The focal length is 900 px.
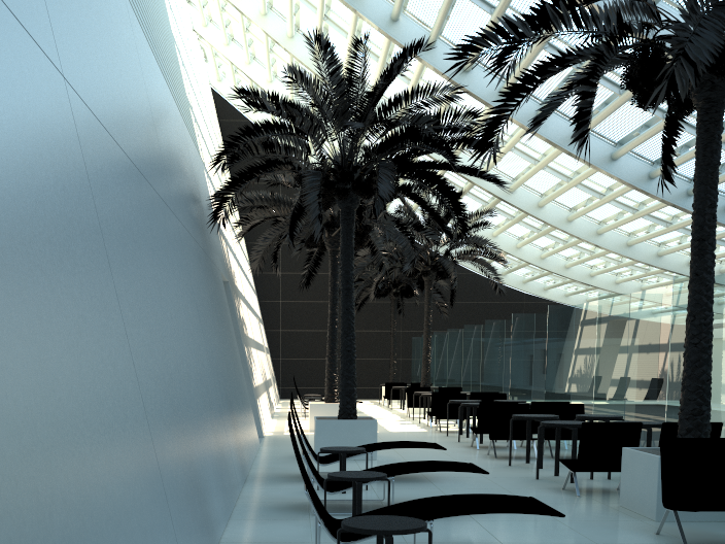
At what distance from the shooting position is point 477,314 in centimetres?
4012

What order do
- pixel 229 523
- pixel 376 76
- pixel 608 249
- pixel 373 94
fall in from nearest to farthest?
1. pixel 229 523
2. pixel 373 94
3. pixel 376 76
4. pixel 608 249

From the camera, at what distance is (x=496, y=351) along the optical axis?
23135 millimetres

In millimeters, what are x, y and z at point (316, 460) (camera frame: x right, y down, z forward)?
(-579, 2386, 11451)

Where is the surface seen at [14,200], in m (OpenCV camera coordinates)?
(-1.42, -0.29, 3.74)

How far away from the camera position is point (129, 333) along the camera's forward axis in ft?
18.4

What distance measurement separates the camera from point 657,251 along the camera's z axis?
91.3 ft

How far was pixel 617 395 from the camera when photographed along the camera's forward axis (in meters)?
14.6

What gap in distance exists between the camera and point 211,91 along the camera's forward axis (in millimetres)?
40204

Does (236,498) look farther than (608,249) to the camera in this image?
No

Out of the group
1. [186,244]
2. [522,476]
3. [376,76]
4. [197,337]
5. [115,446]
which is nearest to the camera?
[115,446]

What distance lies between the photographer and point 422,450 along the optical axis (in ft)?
52.2

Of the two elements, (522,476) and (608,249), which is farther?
(608,249)

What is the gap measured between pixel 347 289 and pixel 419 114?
292 centimetres

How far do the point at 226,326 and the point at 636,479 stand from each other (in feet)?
24.9

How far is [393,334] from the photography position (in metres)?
36.6

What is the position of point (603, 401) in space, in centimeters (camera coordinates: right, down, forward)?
(387, 205, 1458)

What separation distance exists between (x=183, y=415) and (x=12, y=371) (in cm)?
414

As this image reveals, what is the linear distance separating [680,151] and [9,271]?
19.0 meters

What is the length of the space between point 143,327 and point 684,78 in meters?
4.84

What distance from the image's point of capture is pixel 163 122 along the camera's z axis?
39.2 ft

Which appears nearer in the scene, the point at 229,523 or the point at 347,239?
the point at 229,523

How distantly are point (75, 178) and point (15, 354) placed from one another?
2178 millimetres
